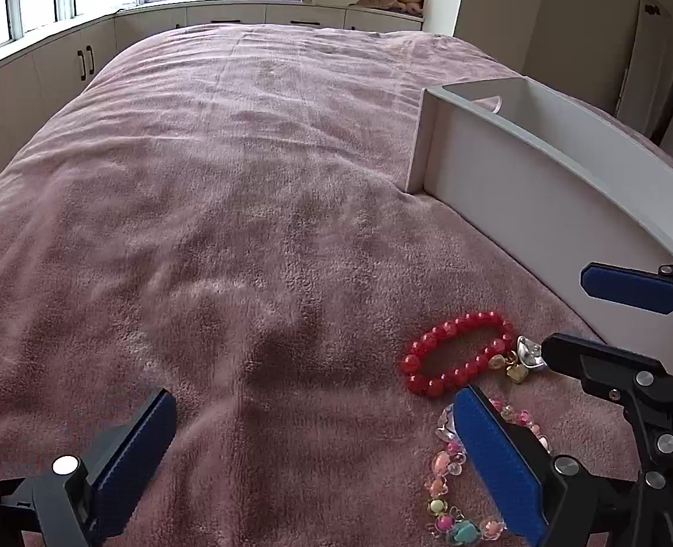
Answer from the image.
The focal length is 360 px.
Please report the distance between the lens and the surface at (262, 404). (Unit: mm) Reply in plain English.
From the viewpoint of this photo, the surface at (262, 404) is 156mm away.
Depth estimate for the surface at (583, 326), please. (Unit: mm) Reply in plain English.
The z-distance from the camera to the surface at (583, 326) is 220mm.
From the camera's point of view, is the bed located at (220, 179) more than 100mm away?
yes
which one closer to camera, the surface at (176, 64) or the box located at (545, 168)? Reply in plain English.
Of the surface at (176, 64) and the box located at (545, 168), the one in front from the camera's view is the box located at (545, 168).
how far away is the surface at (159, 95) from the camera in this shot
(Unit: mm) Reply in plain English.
Along the camera's viewing axis, the surface at (159, 95) is 356mm out.
